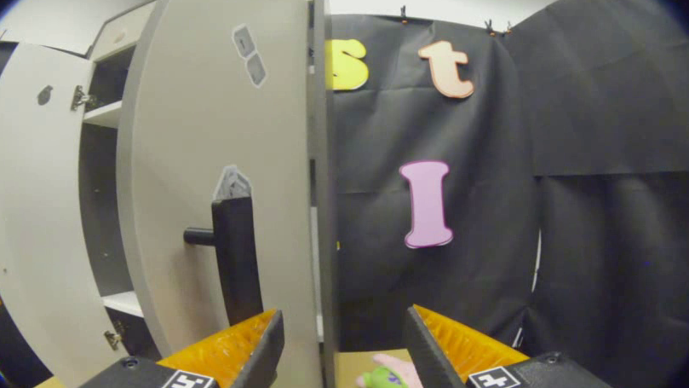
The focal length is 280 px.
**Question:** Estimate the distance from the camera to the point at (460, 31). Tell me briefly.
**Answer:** Roughly 33.8 inches from the viewpoint.

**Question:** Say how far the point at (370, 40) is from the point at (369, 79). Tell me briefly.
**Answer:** Best guess: 8.1 inches.

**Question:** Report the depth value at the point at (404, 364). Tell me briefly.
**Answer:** I'd say 21.9 inches.

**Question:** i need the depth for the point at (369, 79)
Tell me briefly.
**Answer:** Its depth is about 35.1 inches.

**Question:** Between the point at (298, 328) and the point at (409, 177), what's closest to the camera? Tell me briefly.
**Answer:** Going with the point at (298, 328).

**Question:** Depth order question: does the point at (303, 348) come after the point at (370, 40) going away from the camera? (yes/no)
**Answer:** no

